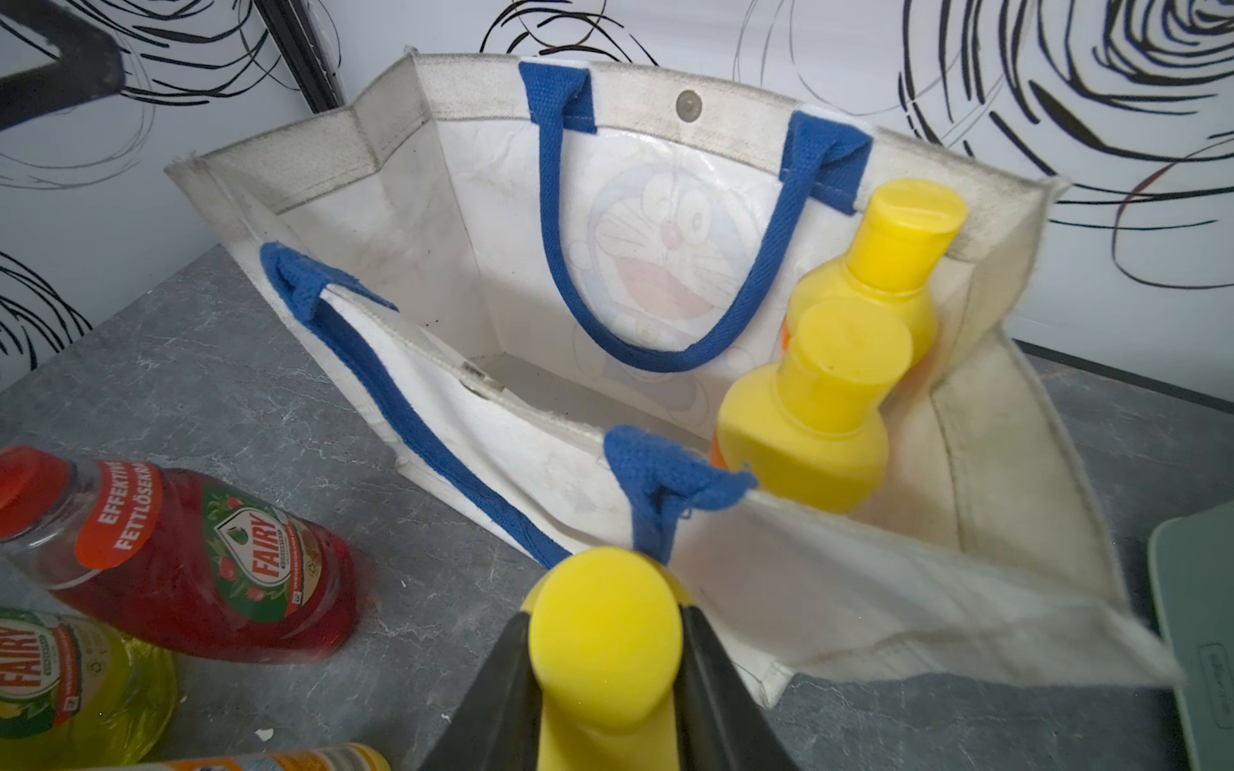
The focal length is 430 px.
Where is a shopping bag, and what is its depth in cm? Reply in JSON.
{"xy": [529, 245], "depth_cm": 30.9}
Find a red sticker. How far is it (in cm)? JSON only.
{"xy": [117, 528], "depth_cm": 17.4}
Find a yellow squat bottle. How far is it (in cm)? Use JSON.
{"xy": [914, 212], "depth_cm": 13.6}
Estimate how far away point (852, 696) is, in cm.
26.5
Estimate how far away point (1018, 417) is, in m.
0.105
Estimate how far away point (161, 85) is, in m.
0.514
